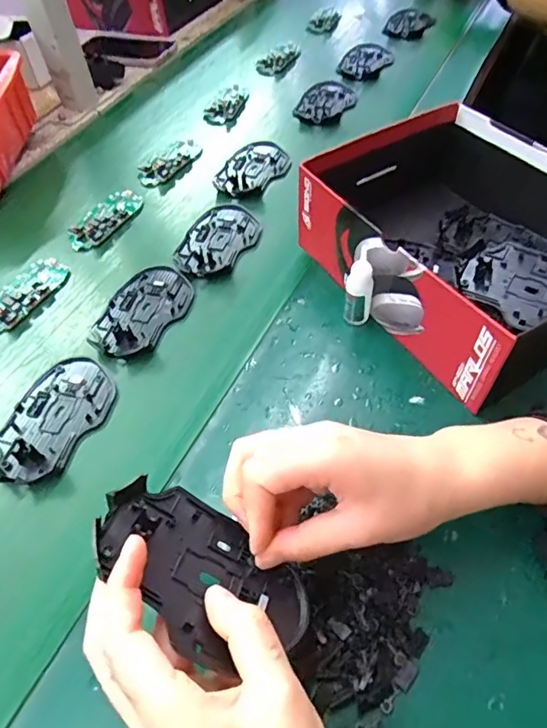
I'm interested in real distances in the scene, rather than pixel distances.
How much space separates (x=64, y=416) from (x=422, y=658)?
30.2cm

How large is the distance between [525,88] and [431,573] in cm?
106.2

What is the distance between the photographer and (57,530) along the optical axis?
352mm

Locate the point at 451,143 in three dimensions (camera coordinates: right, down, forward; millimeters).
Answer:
(175, -216, 495)

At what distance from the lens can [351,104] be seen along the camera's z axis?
27.65 inches

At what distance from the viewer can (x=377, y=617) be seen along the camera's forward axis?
0.944 ft

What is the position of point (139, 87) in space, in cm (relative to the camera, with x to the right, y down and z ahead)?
(-20.1, -41.4, 75.6)

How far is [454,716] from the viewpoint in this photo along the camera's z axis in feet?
0.890

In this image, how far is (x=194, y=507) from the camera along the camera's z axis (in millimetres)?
283

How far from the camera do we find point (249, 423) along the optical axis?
38.4 cm

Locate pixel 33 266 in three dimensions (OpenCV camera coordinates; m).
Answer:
(-0.243, -0.098, 0.511)

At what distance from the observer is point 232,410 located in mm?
390

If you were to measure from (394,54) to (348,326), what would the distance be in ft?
1.876

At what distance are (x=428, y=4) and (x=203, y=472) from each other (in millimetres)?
1059

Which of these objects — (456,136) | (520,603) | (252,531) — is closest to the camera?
(252,531)

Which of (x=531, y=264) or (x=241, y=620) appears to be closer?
(x=241, y=620)

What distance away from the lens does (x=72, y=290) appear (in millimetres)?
497

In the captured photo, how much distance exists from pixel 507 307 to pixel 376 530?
10.29 inches

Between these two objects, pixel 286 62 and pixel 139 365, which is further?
pixel 286 62

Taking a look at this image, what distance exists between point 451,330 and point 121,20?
0.868 m

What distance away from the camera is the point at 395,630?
0.288m

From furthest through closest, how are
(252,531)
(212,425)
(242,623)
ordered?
(212,425) → (252,531) → (242,623)

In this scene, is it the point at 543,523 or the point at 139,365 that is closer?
the point at 543,523
